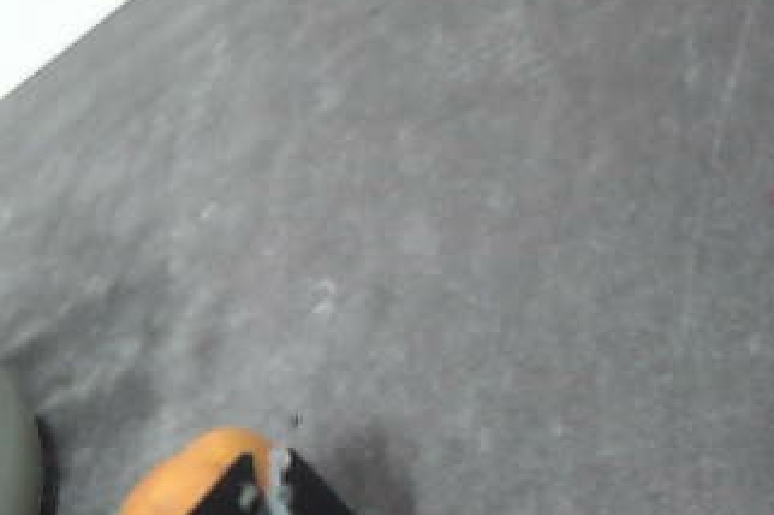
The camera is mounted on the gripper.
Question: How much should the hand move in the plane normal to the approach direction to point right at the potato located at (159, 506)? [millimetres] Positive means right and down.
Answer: (-25, 69)

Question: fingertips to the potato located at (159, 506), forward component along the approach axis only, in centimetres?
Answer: 9.8

